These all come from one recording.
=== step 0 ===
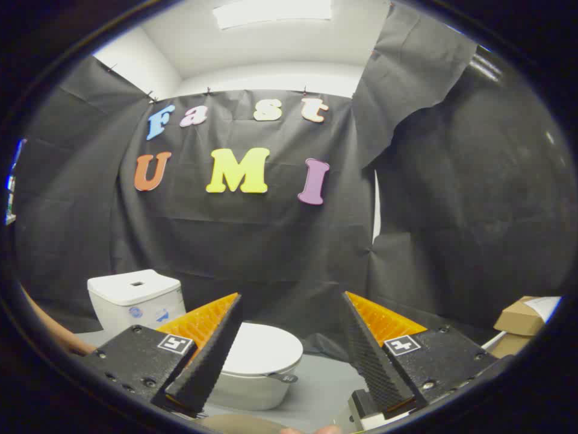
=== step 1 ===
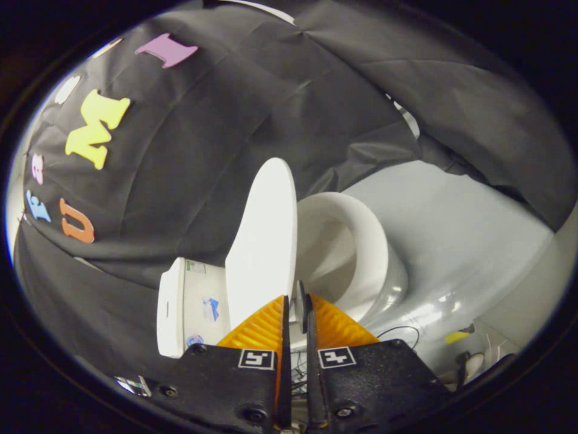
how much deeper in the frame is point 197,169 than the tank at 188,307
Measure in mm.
about 375mm
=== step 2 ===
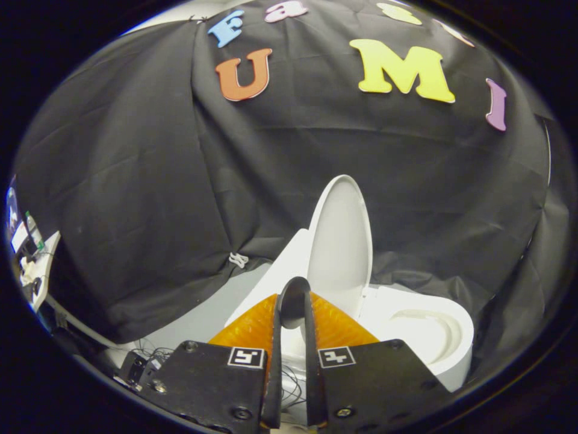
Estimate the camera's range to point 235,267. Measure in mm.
about 1313mm
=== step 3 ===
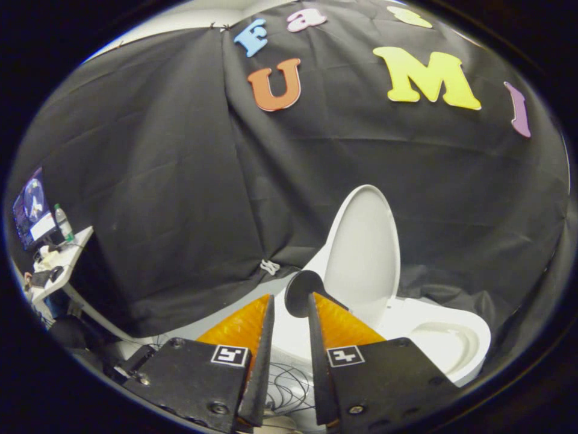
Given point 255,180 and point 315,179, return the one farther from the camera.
point 255,180
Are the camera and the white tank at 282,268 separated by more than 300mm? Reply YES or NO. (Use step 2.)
YES
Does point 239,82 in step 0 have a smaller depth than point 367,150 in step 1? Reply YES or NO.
NO
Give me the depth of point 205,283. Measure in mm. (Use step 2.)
about 1118mm
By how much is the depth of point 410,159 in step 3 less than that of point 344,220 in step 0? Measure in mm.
446mm
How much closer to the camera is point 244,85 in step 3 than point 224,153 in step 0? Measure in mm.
348mm
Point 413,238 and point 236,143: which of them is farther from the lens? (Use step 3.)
point 236,143
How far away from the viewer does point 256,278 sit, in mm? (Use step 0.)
about 1125mm
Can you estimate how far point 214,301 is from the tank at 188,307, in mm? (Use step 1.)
about 92mm
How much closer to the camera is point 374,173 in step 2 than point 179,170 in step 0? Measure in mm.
423mm
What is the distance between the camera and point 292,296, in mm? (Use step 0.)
about 1102mm
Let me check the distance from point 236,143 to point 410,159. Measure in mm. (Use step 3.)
about 969mm
